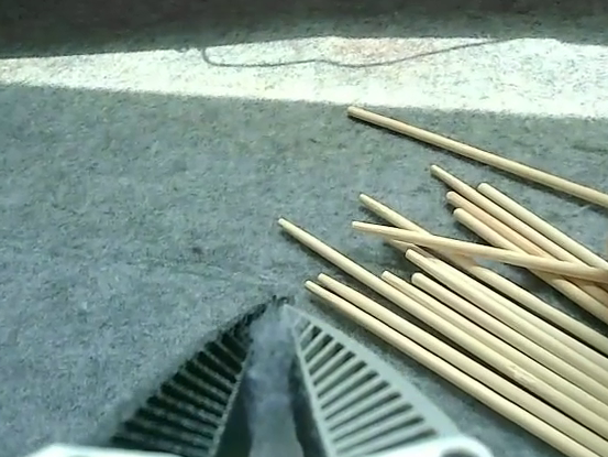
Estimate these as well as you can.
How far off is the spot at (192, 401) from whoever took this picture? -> approx. 9.6 cm
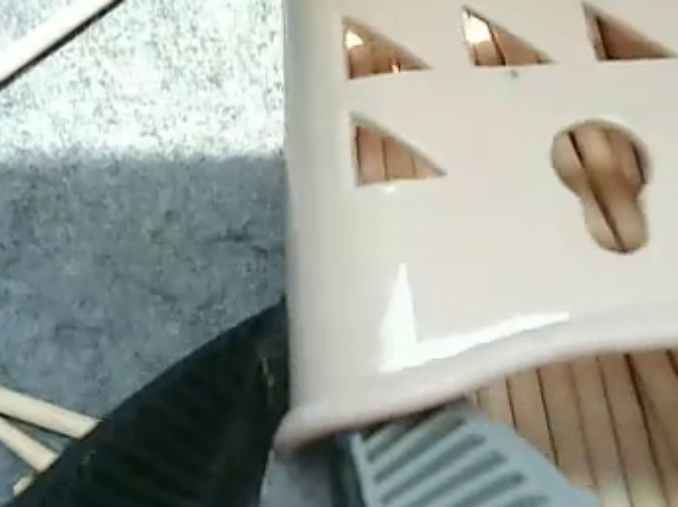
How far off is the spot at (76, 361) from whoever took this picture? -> approx. 22.3 cm
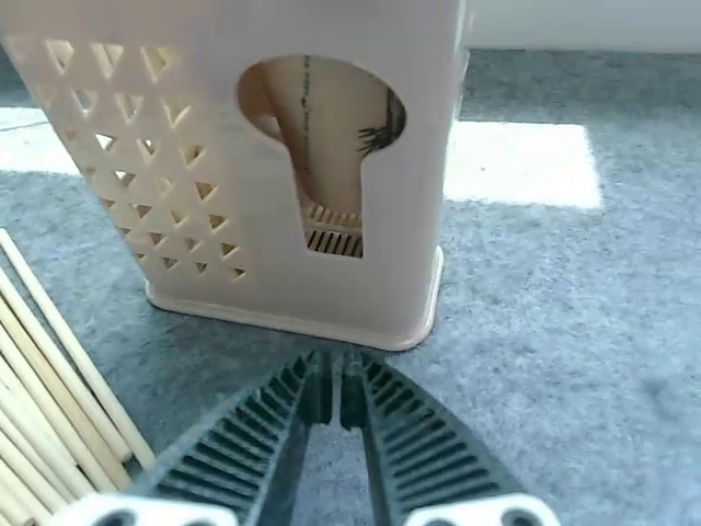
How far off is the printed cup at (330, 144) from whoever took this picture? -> approx. 15.2 cm
